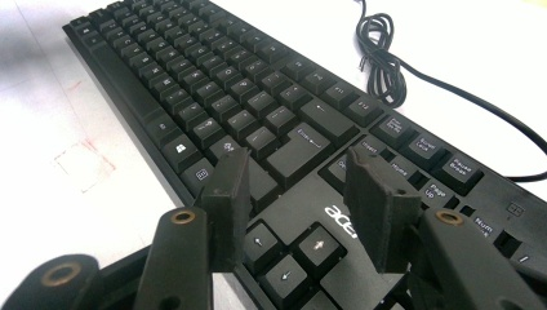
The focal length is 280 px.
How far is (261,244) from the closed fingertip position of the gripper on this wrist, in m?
0.036

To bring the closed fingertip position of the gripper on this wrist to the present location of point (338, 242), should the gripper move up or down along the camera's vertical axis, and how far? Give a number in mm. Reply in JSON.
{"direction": "down", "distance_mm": 30}

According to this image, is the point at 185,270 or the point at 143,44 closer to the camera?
the point at 185,270

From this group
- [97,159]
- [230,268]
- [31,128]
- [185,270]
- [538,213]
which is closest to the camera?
[185,270]

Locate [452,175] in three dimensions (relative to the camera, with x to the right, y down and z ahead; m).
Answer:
(0.087, 0.009, 0.135)

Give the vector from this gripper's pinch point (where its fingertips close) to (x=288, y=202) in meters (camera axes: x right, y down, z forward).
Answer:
(-0.001, 0.015, 0.026)

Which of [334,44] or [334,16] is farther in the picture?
[334,16]

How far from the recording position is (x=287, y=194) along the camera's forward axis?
14.1 centimetres

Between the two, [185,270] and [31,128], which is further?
[31,128]

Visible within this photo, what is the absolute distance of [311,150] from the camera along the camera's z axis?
0.150 metres

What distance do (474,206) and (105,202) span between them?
196 mm

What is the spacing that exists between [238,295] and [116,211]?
0.087 m

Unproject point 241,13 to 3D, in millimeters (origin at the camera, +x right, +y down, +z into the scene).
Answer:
(-31, -146, 288)

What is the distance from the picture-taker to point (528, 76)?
208 mm

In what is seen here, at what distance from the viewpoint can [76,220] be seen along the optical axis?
159 mm

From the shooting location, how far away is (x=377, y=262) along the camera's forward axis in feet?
0.253

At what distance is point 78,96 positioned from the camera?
227mm

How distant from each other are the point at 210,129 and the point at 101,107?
112 mm

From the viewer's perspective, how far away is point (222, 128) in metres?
0.175

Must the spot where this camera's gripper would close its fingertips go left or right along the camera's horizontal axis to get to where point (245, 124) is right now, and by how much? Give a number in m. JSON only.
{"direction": "left", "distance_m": 0.025}

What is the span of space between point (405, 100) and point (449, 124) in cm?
3.3

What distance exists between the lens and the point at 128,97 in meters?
0.195

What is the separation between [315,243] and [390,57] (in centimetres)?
15.0

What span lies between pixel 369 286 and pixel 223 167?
0.078 metres

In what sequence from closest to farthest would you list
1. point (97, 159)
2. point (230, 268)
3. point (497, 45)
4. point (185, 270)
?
point (185, 270) → point (230, 268) → point (97, 159) → point (497, 45)

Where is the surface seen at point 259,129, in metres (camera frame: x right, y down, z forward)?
(-0.007, -0.015, 0.162)

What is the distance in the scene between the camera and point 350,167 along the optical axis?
9.6 centimetres
